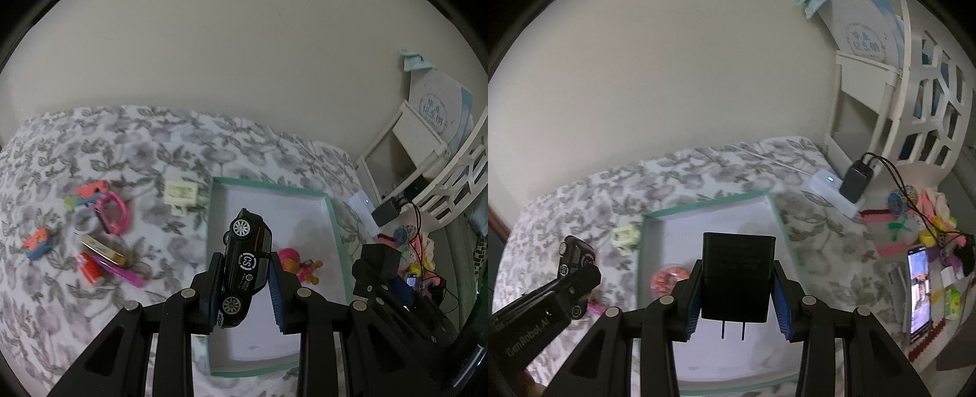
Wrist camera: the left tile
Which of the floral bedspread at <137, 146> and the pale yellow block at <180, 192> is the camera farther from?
That's the floral bedspread.

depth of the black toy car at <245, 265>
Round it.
Somewhere near 10 centimeters.

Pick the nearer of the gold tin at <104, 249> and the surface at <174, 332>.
Going with the surface at <174, 332>.

